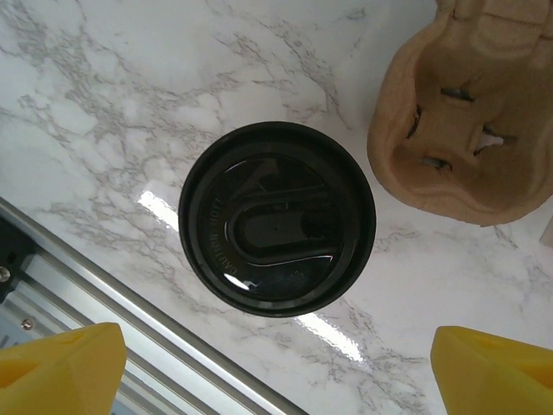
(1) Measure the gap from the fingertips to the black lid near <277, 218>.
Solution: Approximately 5.5 centimeters.
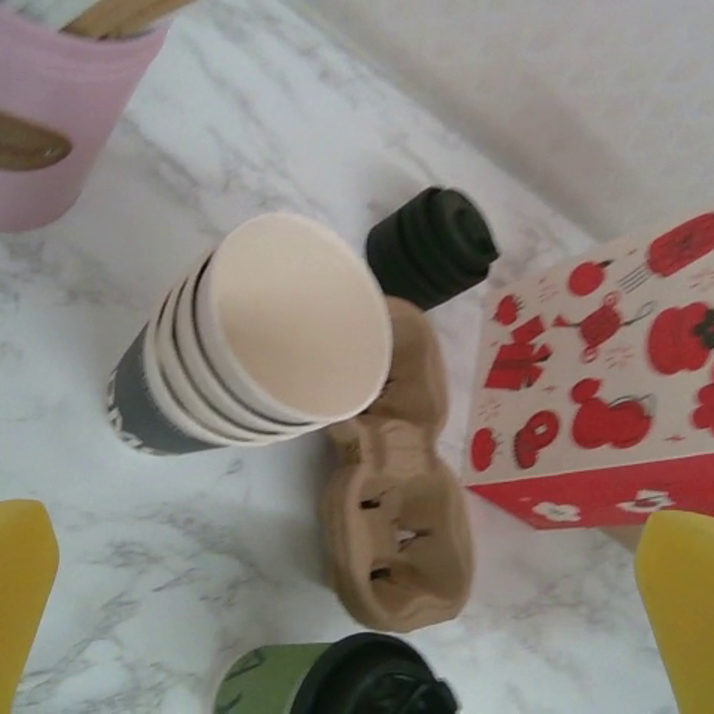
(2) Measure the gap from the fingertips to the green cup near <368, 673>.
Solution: Approximately 18.4 centimeters.
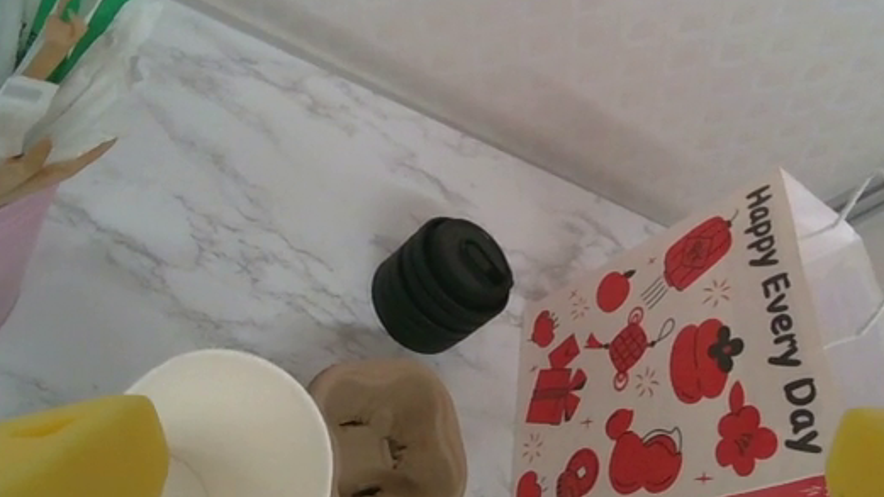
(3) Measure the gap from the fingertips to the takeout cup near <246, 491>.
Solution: Approximately 24.9 centimeters.
